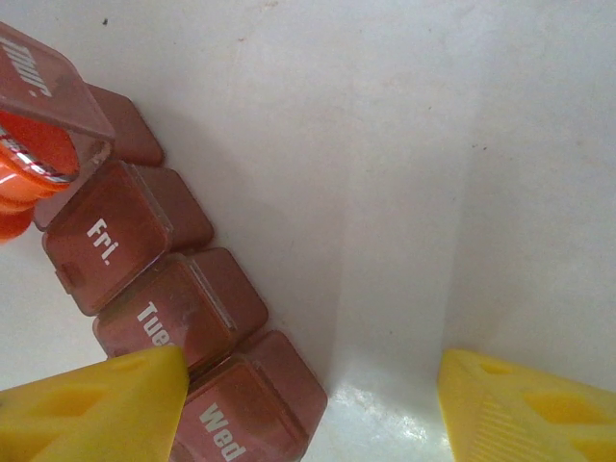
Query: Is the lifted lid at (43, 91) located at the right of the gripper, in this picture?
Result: No
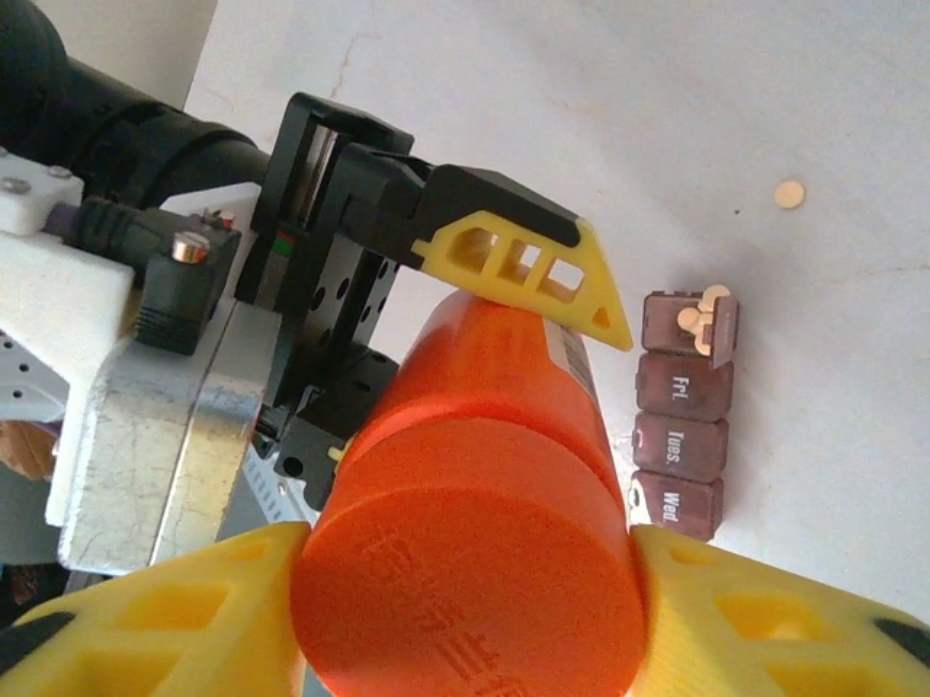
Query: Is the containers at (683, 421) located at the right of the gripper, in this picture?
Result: Yes
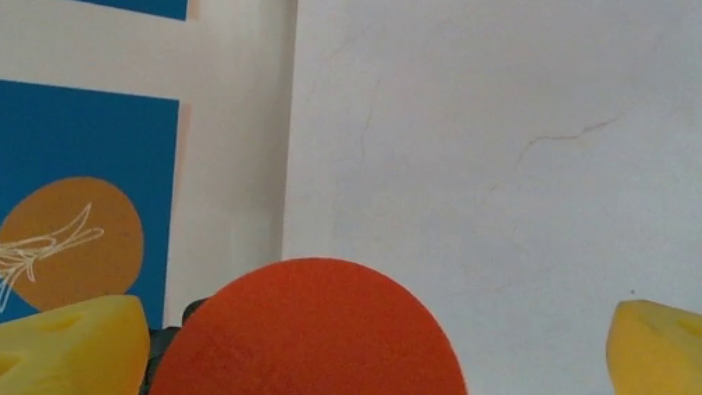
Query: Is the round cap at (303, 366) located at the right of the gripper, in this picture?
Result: No
